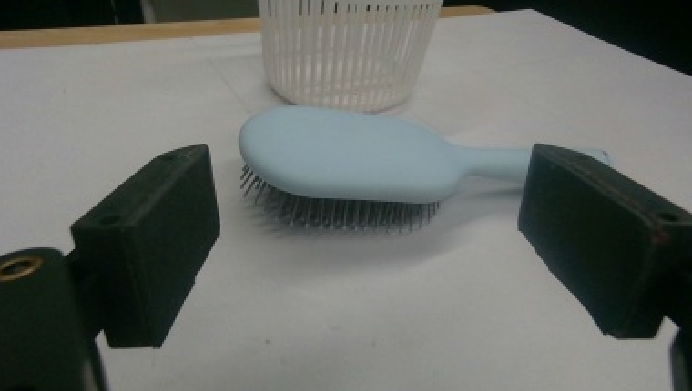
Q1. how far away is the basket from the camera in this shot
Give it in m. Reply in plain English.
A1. Relative to the camera, the basket sits at a depth of 0.257 m.

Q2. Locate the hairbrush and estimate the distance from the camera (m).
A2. (365,160), 0.194 m

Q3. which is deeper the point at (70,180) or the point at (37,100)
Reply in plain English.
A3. Comparing how far the point at (70,180) and the point at (37,100) are from the camera, the farther is the point at (37,100).

